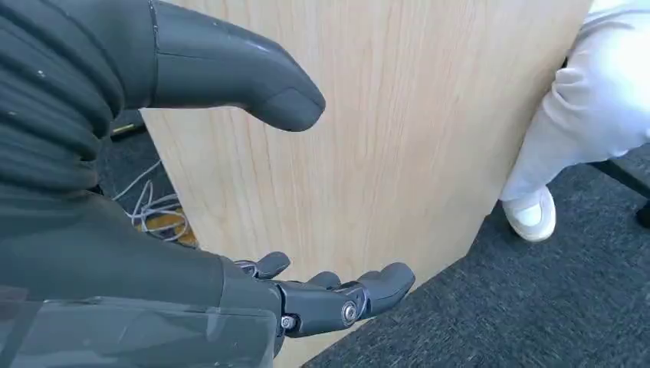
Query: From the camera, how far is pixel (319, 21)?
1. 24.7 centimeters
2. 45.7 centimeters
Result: 1.
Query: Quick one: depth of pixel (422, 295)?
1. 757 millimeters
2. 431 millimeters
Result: 1.
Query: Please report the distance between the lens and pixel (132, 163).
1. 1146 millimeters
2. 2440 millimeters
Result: 1.
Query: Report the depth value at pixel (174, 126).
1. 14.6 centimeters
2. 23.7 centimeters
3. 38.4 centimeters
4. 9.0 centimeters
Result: 2.
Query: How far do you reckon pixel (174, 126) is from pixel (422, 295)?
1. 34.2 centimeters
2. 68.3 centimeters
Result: 2.
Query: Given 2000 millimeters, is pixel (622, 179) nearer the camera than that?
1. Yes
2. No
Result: 1.
